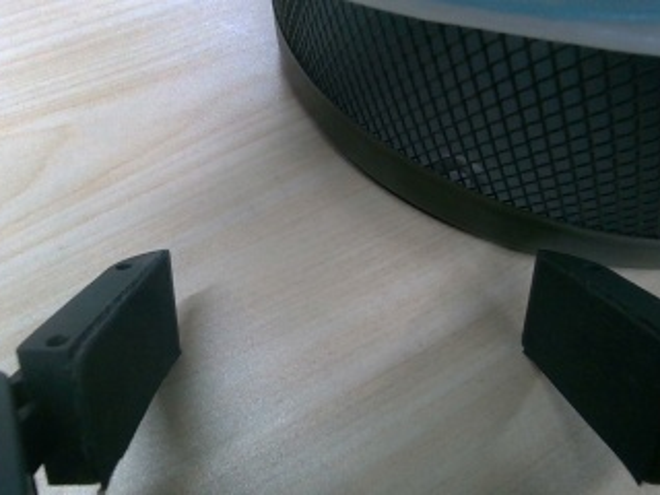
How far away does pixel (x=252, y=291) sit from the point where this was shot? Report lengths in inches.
The depth is 5.8 inches.
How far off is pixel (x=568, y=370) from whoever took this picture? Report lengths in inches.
Around 3.7 inches.
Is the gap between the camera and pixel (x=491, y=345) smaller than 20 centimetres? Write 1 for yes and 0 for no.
1
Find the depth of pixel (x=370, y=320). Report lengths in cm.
Approximately 14.4 centimetres.
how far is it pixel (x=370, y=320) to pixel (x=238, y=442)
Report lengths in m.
I'd say 0.053 metres.
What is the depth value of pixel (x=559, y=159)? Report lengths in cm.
I'd estimate 11.6 centimetres.
